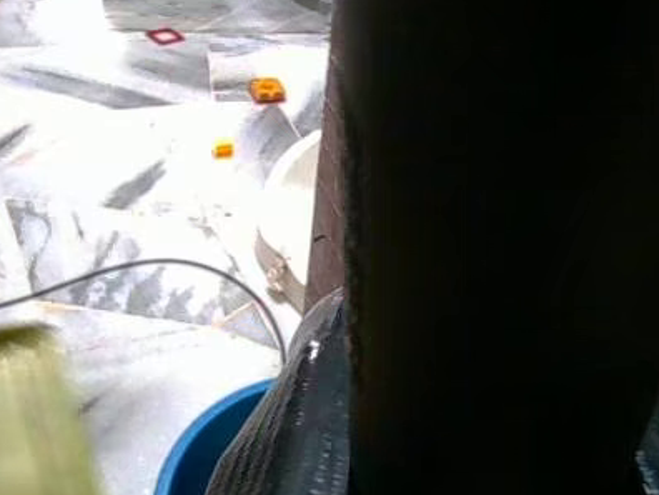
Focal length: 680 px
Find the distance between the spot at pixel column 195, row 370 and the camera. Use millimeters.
1001
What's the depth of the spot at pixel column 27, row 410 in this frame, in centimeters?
61.9
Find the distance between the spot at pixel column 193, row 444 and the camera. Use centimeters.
65.6
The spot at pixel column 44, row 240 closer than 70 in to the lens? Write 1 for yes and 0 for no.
1
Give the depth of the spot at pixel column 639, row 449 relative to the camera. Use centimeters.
6.0
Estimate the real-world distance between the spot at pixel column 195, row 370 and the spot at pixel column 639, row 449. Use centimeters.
98.0
